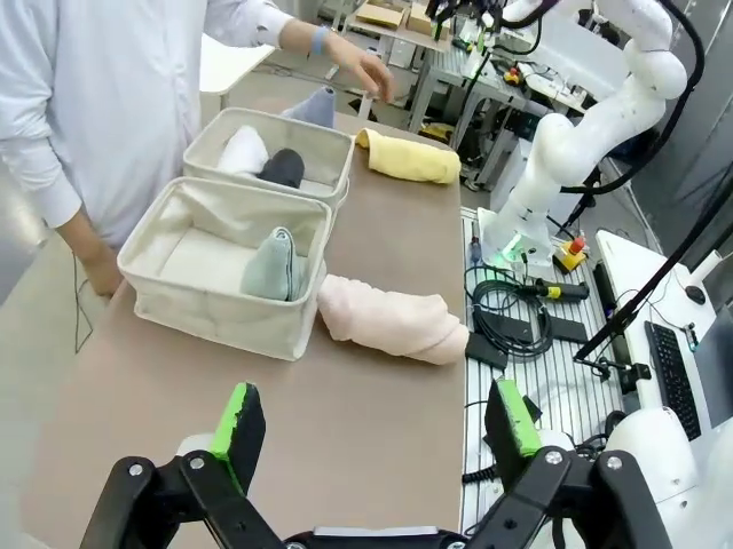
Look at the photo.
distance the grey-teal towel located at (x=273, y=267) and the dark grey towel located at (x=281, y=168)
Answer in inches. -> My estimate is 13.4 in.
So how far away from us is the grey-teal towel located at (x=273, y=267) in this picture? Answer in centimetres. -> That's 50.1 cm.
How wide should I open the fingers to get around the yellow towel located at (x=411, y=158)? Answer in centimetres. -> My estimate is 9.9 cm.
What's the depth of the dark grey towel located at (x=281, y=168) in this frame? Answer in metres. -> The depth is 0.773 m.
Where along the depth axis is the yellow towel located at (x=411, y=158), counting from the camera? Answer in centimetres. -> It's about 95.1 cm away.
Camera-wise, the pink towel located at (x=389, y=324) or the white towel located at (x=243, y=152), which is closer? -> That would be the pink towel.
